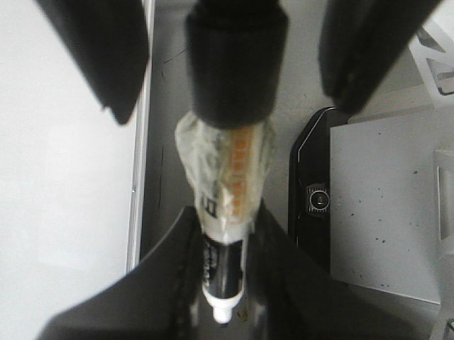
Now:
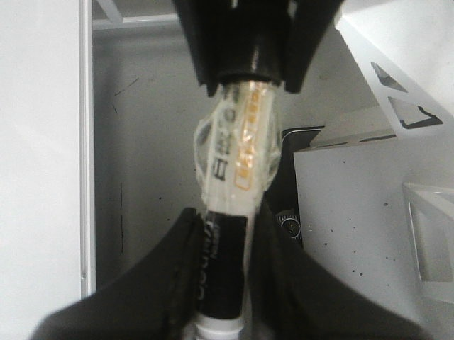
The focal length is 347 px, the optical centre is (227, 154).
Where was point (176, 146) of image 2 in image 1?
hidden
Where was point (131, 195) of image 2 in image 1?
[171, 157]
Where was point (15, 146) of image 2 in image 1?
hidden
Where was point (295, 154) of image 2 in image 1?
[332, 129]
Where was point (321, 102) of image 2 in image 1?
hidden
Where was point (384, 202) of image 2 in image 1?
[414, 171]
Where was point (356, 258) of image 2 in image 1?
[380, 226]
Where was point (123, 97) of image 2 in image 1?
[171, 65]
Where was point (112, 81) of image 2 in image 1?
[163, 50]
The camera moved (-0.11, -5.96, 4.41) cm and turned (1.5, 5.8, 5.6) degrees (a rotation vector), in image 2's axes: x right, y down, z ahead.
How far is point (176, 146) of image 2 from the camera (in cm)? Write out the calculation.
In image 1: hidden, so can't triangulate
Estimated depth ~ 103.9 cm
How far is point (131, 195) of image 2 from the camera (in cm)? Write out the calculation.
In image 1: (171, 157)
Lens distortion: small
With the camera's turn undone = (171, 157) rotated by (-1.5, -5.8, -5.6) degrees = (135, 174)
Disparity in y = 174 - 195 = -21 px
Pixels from centre = 174 - 154 = 20 px
Depth = (focal length * move down - pixels from centre * move ahead) / disparity = (347 * (-5.96) - 20 * 4.41) / (-21) = (-2068.12 - 88.2) / (-21) = -2156.32 / (-21) = 102.7 cm
